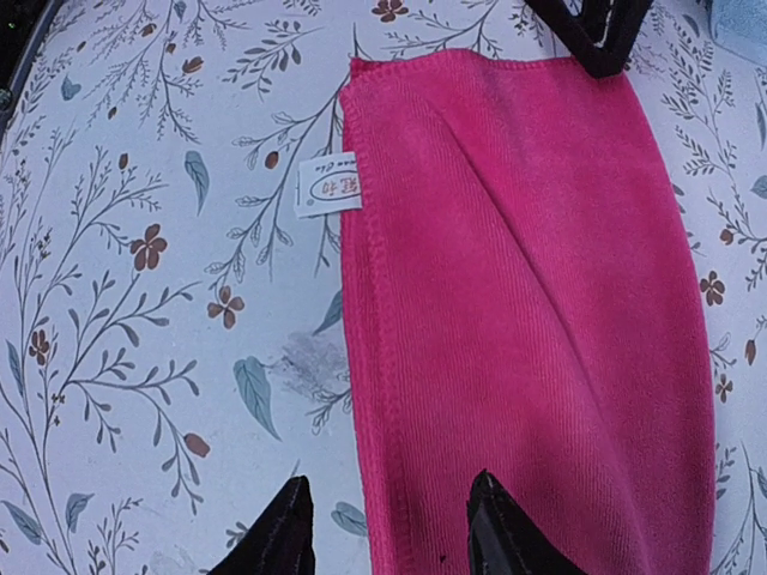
**Question:** Is the fingertip distance to the pink towel at pixel (523, 316) shorter than 20 centimetres? Return JSON.
**Answer:** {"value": true}

**Question:** How much does the wrist need to advance for the fingertips to be even with the white tag at pixel (328, 180) (cm)? Return JSON.
**Answer:** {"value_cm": 9.4}

**Question:** how far left-right is the white tag at pixel (328, 180) relative to the hand
(in cm) Return JSON. Use signs: + is right.
**Answer:** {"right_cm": -2.3}

